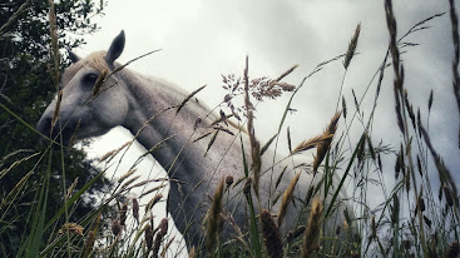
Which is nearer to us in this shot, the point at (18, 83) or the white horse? The white horse.
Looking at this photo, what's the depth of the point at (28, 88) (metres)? 4.30 m.
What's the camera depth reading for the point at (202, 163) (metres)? 3.23 m.
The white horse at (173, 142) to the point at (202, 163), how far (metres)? 0.20 m.
